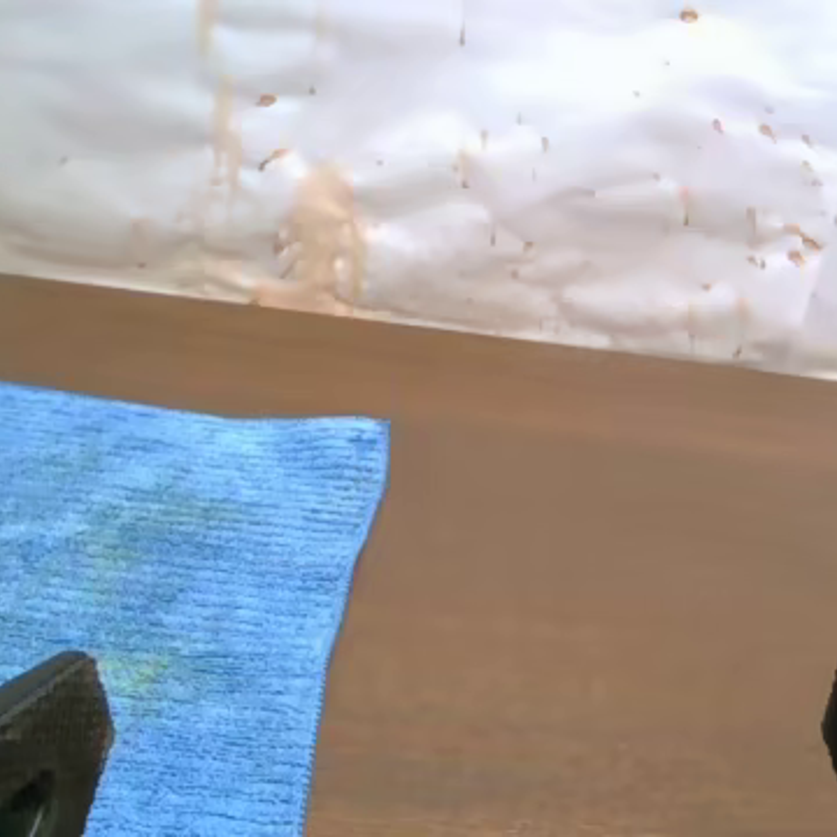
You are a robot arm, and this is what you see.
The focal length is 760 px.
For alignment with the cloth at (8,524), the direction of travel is left.
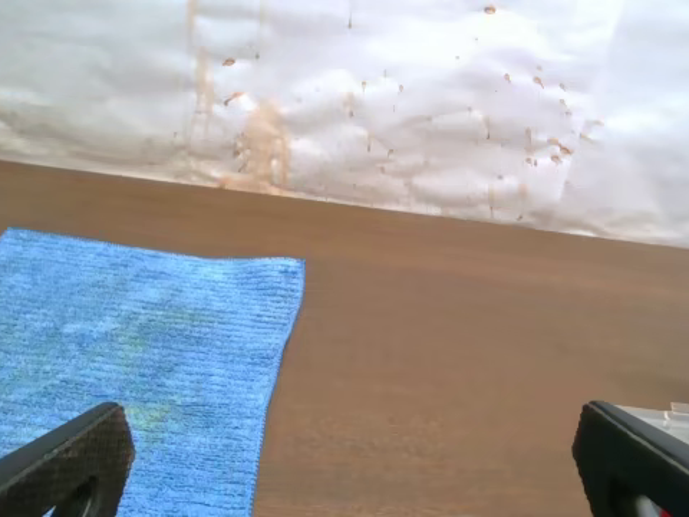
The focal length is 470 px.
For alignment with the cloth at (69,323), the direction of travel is left.
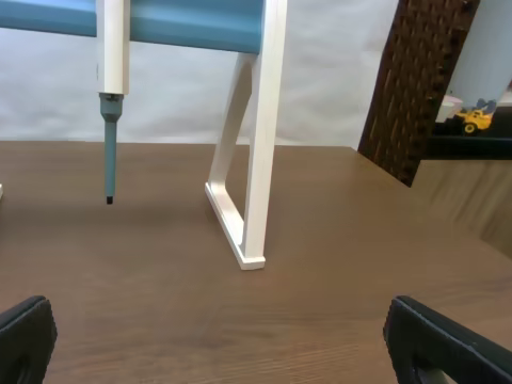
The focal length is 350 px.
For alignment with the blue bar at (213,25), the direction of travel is left.
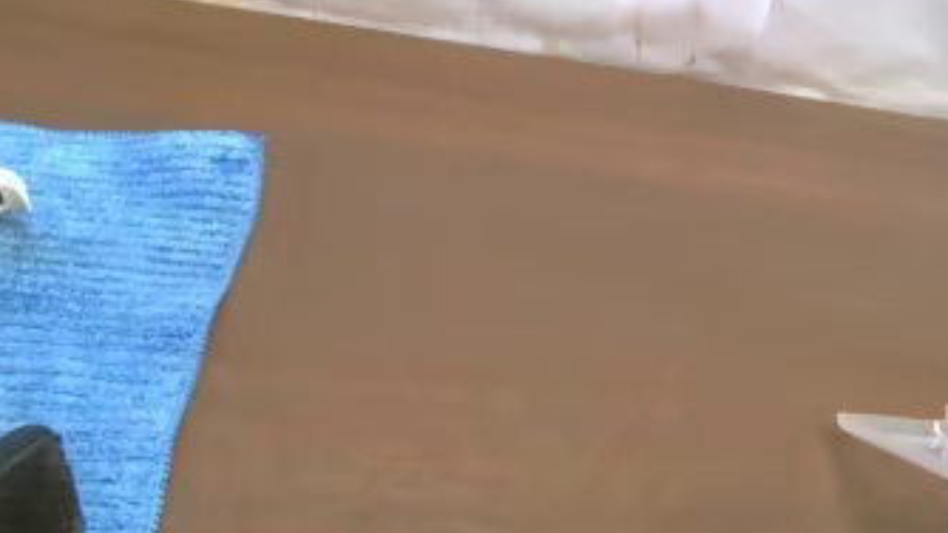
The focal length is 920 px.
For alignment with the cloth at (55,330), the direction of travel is left.
